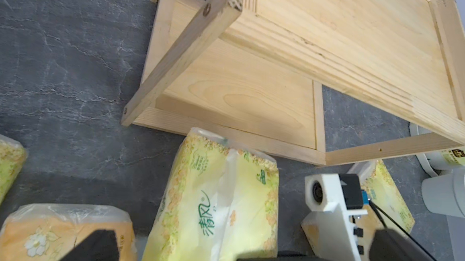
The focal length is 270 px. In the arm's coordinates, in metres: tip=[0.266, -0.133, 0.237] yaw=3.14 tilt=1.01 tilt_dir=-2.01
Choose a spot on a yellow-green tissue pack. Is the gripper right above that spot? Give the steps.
Yellow-green tissue pack: pixel (215, 225)
Where the gripper would land: (119, 226)
Gap right in the image ~ 0.052 m
Gap up in the image ~ 0.002 m
Image right, in the arm's axes = (cos(yaw), sin(yaw)) = (cos(3.14), sin(3.14)) = (-1.000, 0.002)
Image up, in the arm's axes = (-sin(yaw), cos(yaw)) = (-0.002, -1.000)
Move = gap right * image right + gap up * image up = 0.052 * (-1.000, 0.002) + 0.002 * (-0.002, -1.000) = (-0.052, -0.002) m
New position = tip + move = (0.266, -0.133) + (-0.052, -0.002) = (0.214, -0.135) m
Distance to move = sqrt((-0.052)**2 + (-0.002)**2) = 0.052 m
Lined up (within 0.02 m)? 0.052 >= 0.02, so no
